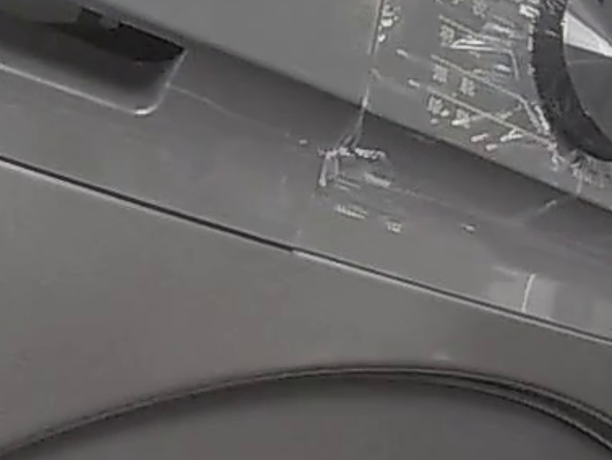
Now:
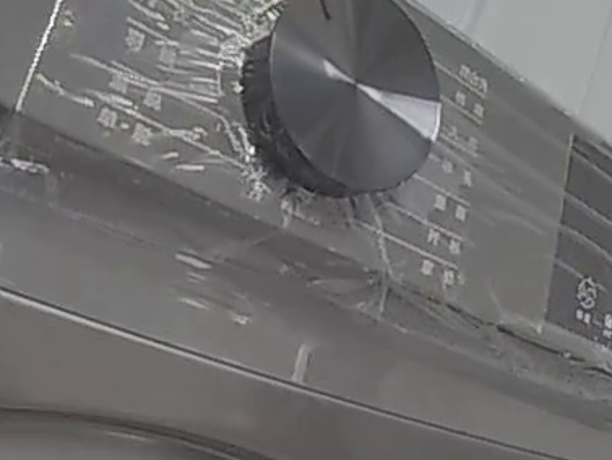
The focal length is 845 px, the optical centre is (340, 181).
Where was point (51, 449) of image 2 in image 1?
[382, 407]
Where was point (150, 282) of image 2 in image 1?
[467, 249]
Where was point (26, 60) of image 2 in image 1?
[366, 59]
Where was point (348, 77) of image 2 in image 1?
out of view
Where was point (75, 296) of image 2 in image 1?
[408, 267]
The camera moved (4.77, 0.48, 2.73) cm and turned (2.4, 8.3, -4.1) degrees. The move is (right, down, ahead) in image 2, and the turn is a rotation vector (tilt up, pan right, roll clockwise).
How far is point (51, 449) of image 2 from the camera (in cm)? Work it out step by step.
In image 1: (382, 407)
Lens distortion: too large to triangulate
Depth ≈ 20.7 cm
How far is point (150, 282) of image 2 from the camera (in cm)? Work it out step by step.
In image 1: (467, 249)
Lens distortion: small
Without the rotation = (467, 249) rotated by (-2.4, -8.3, 4.1) degrees = (338, 288)
Disparity in x = 338 - 150 = 188 px
Pixels from centre = 338 - 340 = -2 px
Depth = (focal length * move right - pixels from centre * move ahead) / disparity = (845 * 4.77 - (-2) * 2.73) / 188 = (4030.65 - (-5.46)) / 188 = 4036.11 / 188 = 21.5 cm
